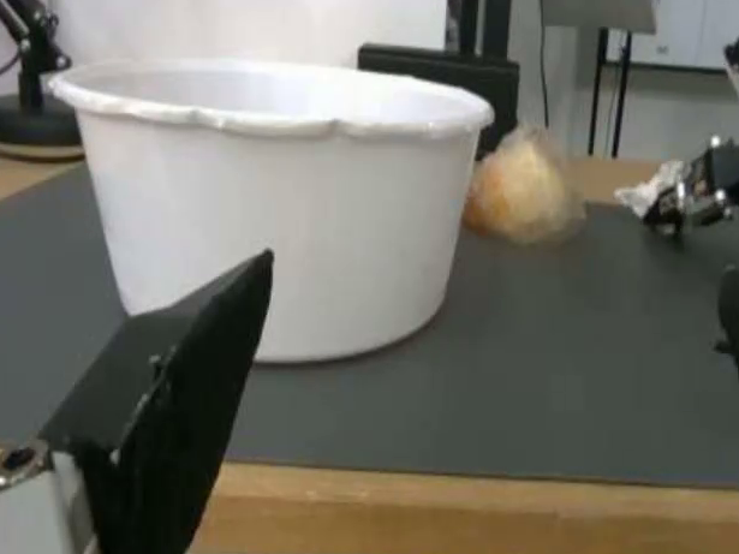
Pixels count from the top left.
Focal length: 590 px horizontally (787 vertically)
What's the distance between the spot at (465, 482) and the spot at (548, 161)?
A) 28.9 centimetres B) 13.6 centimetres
A
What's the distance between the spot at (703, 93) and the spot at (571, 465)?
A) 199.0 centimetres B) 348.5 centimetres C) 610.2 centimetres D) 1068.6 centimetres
B
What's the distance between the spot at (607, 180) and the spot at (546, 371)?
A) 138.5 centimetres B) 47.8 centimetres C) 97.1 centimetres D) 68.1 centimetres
B
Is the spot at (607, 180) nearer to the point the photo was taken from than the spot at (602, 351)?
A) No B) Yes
A
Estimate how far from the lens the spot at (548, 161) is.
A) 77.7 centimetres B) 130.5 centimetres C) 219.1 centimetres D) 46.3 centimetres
D
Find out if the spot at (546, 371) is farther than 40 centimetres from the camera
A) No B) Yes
A
